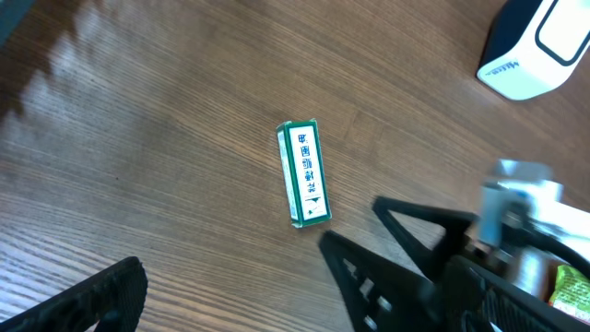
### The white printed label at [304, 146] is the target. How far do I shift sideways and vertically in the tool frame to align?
Go 0.8 cm right and 3.1 cm down.

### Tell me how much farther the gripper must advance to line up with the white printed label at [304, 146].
Close to 18.2 cm.

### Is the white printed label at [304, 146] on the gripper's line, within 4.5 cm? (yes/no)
Yes

